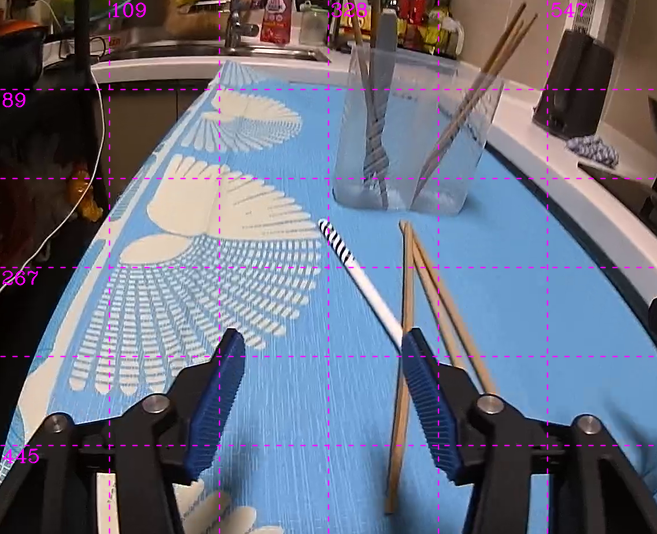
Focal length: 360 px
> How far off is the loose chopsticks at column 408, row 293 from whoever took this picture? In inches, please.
approx. 9.9in
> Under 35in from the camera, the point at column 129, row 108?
yes
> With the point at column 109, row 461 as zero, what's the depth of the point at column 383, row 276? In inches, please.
approx. 8.2in
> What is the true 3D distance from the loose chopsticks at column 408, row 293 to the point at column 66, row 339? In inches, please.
approx. 9.1in
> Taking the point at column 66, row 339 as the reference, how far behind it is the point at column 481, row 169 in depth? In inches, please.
approx. 12.4in
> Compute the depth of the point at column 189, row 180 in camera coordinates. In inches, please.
approx. 12.4in
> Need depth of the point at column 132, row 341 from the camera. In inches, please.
approx. 7.1in
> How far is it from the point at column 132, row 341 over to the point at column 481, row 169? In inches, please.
approx. 19.3in
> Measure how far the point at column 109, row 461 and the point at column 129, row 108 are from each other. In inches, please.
approx. 32.2in
